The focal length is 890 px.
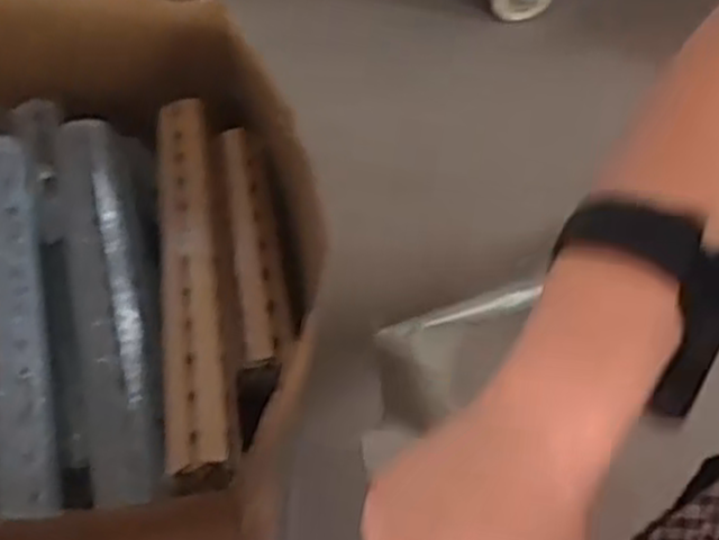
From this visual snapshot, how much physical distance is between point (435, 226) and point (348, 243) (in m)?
0.194

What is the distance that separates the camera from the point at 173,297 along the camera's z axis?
3.493ft

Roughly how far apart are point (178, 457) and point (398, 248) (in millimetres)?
1125

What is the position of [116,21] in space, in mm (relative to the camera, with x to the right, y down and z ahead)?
(-338, -344, 1226)

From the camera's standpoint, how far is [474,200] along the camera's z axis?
1.942 m

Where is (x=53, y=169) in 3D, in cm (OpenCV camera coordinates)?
(-42.0, -13.8, 121.0)

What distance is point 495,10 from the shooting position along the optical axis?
234.1cm

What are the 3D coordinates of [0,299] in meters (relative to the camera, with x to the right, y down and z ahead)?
(-0.426, 0.035, 1.043)

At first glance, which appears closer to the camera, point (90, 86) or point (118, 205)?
point (118, 205)

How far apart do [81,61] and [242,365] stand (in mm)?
544

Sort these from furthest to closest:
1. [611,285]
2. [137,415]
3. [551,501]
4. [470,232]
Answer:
[470,232] > [137,415] > [611,285] > [551,501]

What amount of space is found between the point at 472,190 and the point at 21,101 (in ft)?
3.168

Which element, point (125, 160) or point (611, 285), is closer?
point (611, 285)

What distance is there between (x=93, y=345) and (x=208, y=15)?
0.518m

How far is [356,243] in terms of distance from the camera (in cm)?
195.4

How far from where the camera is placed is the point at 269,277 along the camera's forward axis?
107.8 centimetres

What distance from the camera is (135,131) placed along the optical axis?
4.350 feet

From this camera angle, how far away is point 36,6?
1.199 metres

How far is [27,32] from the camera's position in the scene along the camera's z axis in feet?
3.983

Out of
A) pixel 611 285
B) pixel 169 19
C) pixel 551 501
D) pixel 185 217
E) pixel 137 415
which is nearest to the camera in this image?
pixel 551 501

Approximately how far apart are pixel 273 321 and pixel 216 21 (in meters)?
0.478

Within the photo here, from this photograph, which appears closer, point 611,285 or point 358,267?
point 611,285

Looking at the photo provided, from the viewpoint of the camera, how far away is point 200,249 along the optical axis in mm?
1091
